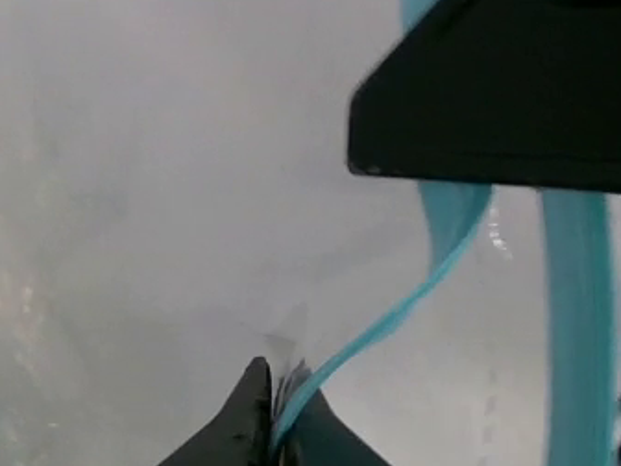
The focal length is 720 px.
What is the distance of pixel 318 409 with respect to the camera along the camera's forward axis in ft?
0.371

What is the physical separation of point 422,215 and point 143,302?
118 millimetres

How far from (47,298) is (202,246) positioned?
0.063 meters

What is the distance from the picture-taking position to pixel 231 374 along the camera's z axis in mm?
280

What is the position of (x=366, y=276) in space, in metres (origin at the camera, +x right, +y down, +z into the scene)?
(0.022, 0.017, 0.293)

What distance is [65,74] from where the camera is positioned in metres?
0.288

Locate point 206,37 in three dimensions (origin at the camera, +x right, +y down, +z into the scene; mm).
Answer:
(-43, -80, 298)

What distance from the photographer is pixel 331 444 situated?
0.315ft

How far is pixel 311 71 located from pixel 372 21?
34 millimetres

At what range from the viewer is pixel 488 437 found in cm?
29.2

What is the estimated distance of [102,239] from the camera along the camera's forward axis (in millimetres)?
280

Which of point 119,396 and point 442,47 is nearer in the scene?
point 442,47

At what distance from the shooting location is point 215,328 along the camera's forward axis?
0.281 metres

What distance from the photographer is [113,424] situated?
0.272m

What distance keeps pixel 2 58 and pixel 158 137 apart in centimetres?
6.9

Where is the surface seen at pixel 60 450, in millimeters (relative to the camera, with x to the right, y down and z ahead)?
(-97, 83, 269)

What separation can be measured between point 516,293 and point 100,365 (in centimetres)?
17.1

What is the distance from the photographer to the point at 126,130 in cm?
28.8

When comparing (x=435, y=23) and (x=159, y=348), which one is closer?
(x=435, y=23)

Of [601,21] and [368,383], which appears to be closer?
[601,21]

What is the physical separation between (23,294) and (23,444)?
5.8cm
